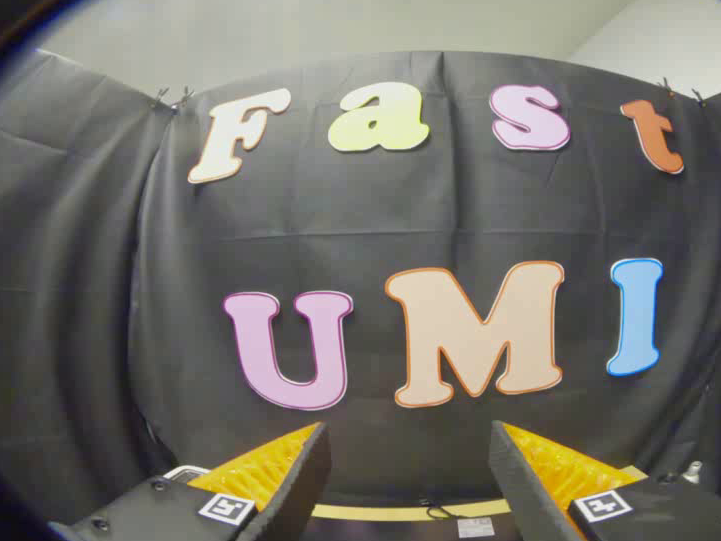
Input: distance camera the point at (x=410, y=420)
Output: 59.7 cm
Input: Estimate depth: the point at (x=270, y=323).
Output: 65.9 cm
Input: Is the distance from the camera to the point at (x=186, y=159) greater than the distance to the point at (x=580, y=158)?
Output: yes
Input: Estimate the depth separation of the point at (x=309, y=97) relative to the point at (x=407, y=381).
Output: 11.1 cm
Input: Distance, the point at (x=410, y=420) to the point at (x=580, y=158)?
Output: 77.6 cm
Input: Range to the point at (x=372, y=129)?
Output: 67.4 cm
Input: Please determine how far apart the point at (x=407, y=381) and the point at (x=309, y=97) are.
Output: 79.1 cm
